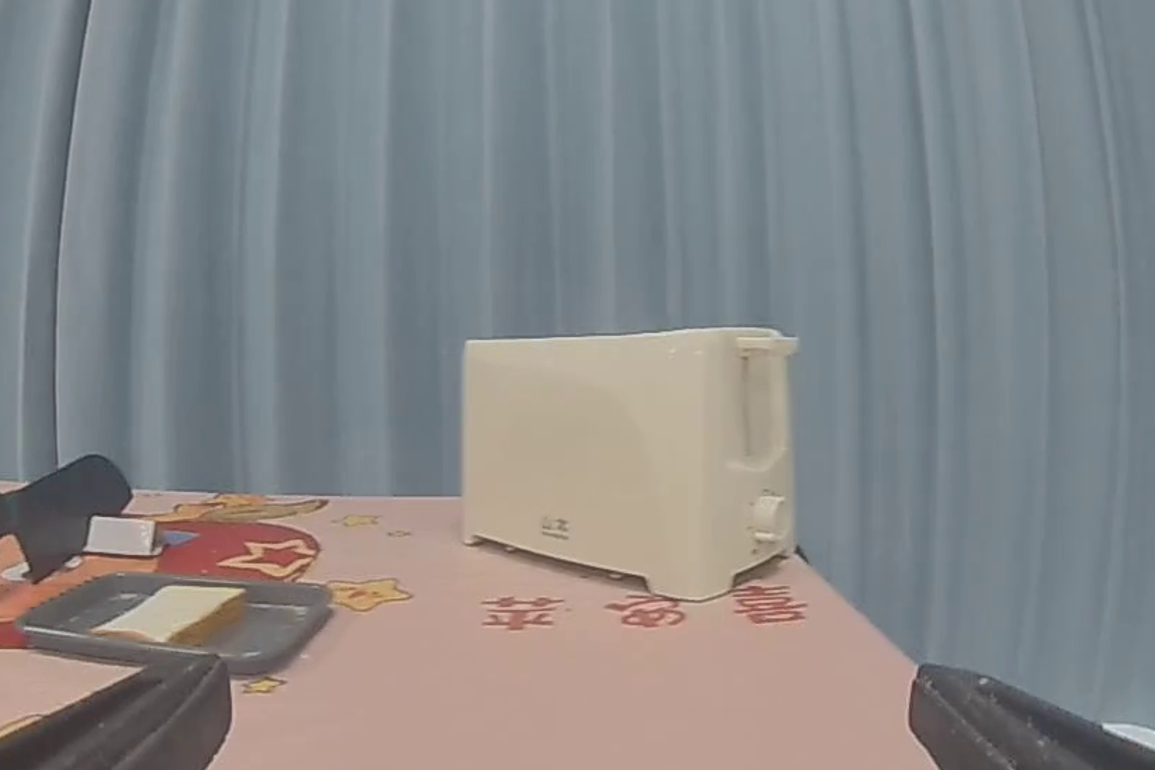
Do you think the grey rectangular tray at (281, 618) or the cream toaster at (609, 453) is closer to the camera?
the grey rectangular tray
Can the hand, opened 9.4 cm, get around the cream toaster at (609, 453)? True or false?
false
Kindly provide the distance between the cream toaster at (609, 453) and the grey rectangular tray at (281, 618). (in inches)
roughly 8.5 in
